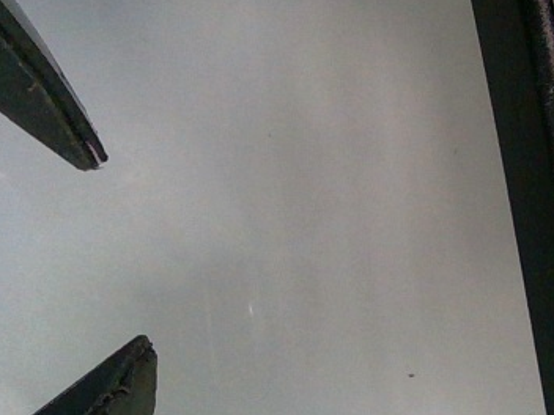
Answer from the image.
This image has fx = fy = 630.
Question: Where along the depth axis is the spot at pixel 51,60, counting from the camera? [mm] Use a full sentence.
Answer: The camera sees the spot at pixel 51,60 at a depth of 101 mm.

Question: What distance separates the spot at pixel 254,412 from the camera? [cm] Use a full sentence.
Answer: The camera is separated from the spot at pixel 254,412 by 23.4 cm.

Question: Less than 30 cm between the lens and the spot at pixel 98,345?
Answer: yes

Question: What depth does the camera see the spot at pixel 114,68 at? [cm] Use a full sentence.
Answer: The spot at pixel 114,68 lies at roughly 24.5 cm from the camera.

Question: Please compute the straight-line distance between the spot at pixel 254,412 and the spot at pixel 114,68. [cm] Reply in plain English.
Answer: Straight-line distance, the spot at pixel 254,412 to the spot at pixel 114,68: 13.9 cm.

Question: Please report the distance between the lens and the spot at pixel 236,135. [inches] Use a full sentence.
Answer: From where the picture was taken, the spot at pixel 236,135 is about 9.9 in away.

